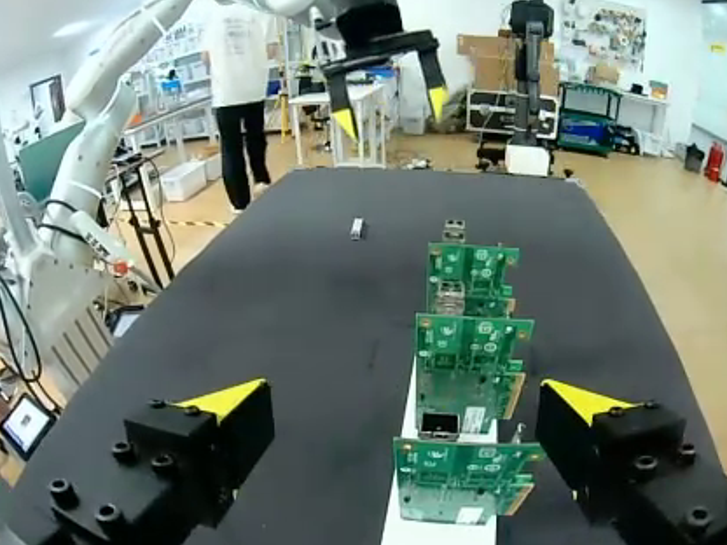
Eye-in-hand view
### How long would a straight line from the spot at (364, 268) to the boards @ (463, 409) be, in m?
Approx. 0.291 m

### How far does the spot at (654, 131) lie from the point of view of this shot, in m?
Approx. 3.333 m

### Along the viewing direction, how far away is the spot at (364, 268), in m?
Approx. 0.502 m

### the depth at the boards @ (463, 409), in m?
Approx. 0.239 m

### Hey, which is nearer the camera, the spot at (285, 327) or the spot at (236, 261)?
The spot at (285, 327)

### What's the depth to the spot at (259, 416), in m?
Approx. 0.096 m

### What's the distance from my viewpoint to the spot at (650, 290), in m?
Approx. 1.438 m

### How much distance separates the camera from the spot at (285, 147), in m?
Approx. 3.927 m

